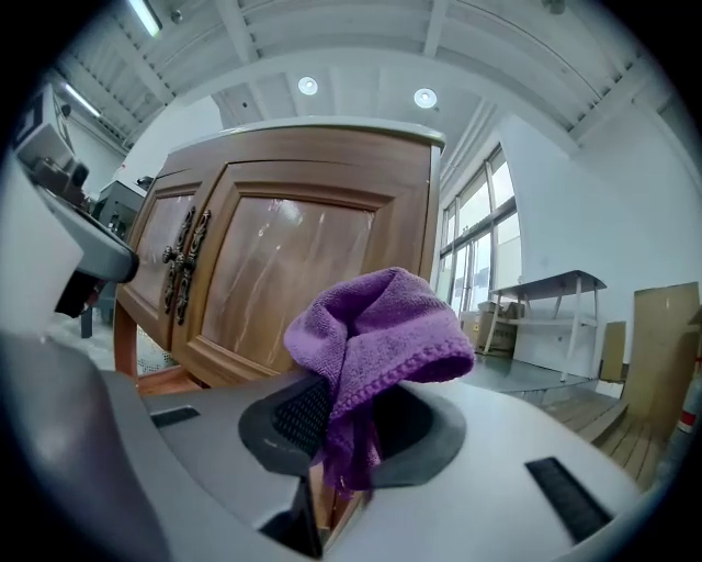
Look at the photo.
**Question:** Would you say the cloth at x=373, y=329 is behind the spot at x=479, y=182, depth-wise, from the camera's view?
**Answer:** nope

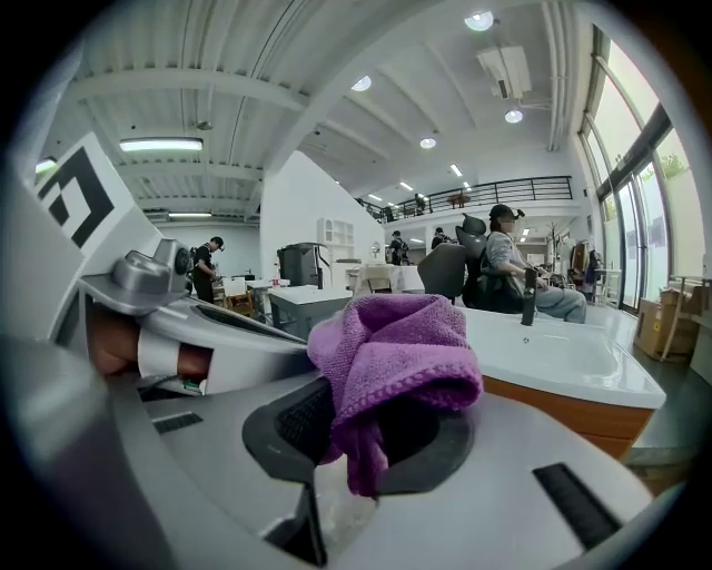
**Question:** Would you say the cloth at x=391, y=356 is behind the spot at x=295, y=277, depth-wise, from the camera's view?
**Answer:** nope

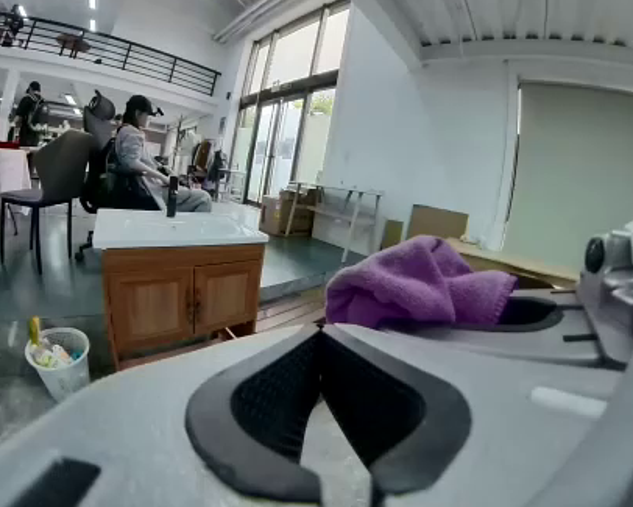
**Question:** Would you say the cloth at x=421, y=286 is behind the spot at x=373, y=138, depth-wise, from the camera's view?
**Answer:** nope

